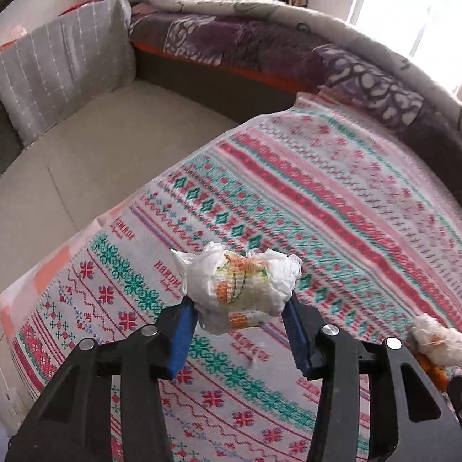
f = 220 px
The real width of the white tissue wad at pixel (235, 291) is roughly 37 millimetres.
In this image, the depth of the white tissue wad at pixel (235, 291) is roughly 101 millimetres.
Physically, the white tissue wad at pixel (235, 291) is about 60 millimetres in length.
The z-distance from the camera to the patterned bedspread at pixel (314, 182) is 229 millimetres.
